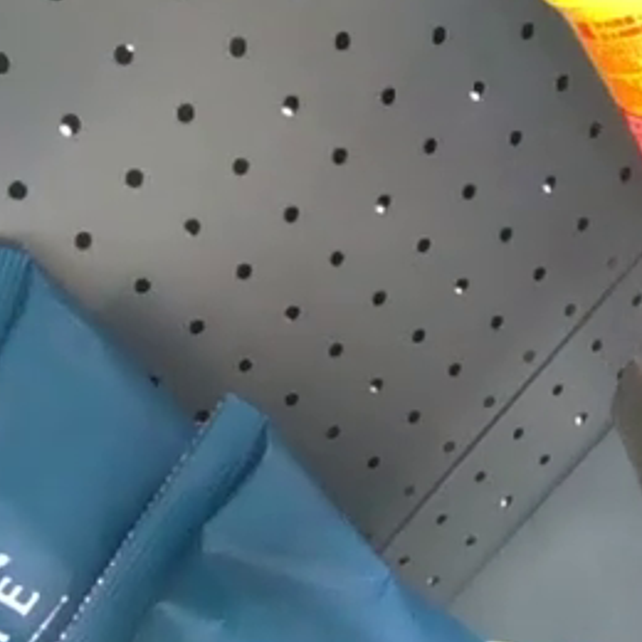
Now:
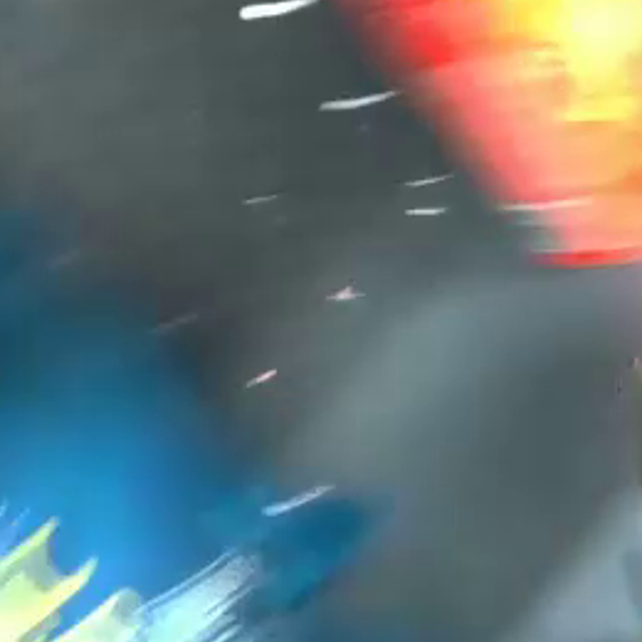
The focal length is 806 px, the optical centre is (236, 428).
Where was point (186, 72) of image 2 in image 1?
[396, 215]
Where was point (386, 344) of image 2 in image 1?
[588, 473]
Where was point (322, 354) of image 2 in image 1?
[517, 484]
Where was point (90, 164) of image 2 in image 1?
[293, 314]
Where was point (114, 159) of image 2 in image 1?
[319, 307]
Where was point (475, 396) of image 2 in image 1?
out of view
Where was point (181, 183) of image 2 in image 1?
[384, 326]
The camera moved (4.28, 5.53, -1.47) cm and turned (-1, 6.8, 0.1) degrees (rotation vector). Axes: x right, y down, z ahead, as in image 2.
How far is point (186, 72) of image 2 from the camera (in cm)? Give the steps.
Same point in image 1: (396, 215)
Lens distortion: small
Corrected for the turn = (396, 215) rotated by (1, -6.8, -0.1) degrees = (299, 203)
Parallax in y = 203 - 72 = 131 px
Pixels from centre = 203 - 428 = -225 px
Depth = (focal length * move down - pixels from centre * move ahead) / parallax = (806 * 5.53 - (-225) * (-1.47)) / 131 = (4457.18 - 330.75) / 131 = 4126.43 / 131 = 31.5 cm
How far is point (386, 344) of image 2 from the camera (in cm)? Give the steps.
Same point in image 1: (588, 473)
Lens distortion: small
Corrected for the turn = (588, 473) rotated by (1, -6.8, -0.1) degrees = (479, 457)
Parallax in y = 457 - 344 = 113 px
Pixels from centre = 457 - 428 = 29 px
Depth = (focal length * move down - pixels from centre * move ahead) / parallax = (806 * 5.53 - 29 * (-1.47)) / 113 = (4457.18 - (-42.63)) / 113 = 4499.81 / 113 = 39.8 cm
